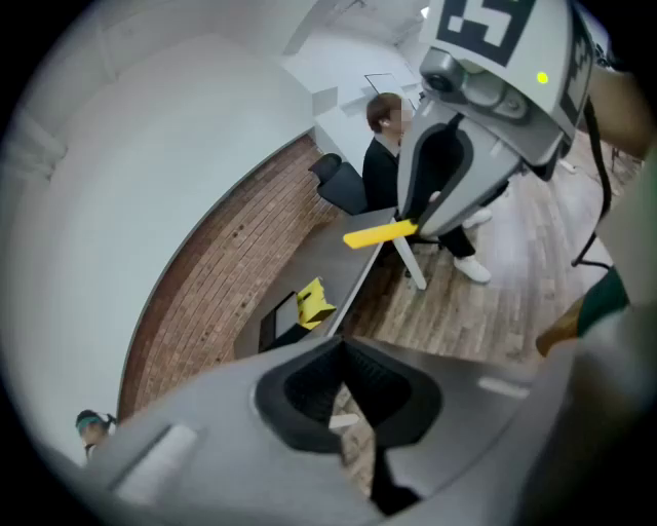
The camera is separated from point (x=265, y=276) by 1.142 m.
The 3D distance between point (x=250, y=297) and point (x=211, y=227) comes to 0.579 m.
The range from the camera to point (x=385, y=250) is 1.546 m.
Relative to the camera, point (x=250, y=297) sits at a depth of 1.083 m.
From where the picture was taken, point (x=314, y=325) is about 0.557 m away.
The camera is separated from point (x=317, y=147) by 1.313 m.
